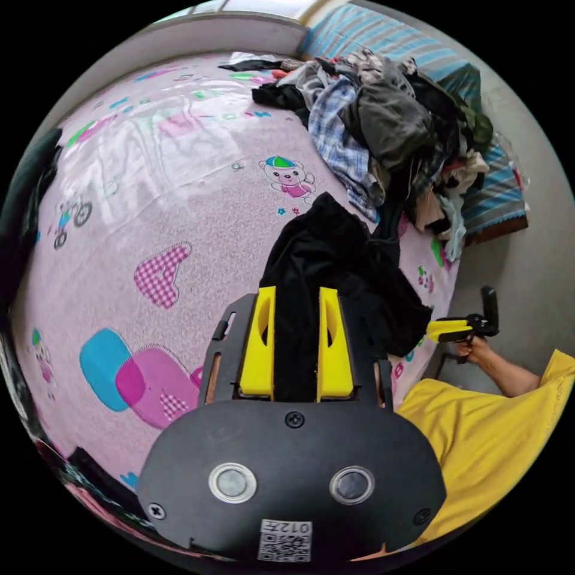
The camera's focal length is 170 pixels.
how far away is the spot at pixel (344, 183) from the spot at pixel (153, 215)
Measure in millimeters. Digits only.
486
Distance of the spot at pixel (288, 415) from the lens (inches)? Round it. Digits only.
2
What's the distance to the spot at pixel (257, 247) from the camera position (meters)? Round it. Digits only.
0.30
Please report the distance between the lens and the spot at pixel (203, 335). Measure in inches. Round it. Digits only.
10
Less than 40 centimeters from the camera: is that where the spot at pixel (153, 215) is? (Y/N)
Y
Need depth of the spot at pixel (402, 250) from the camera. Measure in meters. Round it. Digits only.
0.47
